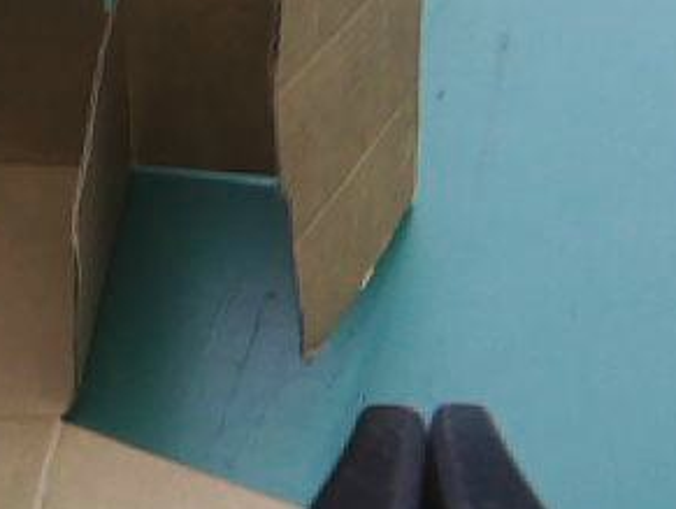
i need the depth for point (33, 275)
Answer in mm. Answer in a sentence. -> Seen from the camera, point (33, 275) lies at a depth of 390 millimetres.
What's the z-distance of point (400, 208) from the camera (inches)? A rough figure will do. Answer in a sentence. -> The camera sees point (400, 208) at a depth of 16 inches.
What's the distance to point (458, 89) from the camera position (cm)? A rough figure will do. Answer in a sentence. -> Point (458, 89) lies at roughly 44 centimetres from the camera.
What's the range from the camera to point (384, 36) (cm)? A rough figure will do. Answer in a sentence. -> The distance between the lens and point (384, 36) is 32 centimetres.
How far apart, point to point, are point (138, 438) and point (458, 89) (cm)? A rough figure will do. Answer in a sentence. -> The Euclidean distance from point (138, 438) to point (458, 89) measures 18 centimetres.
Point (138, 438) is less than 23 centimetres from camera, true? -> no
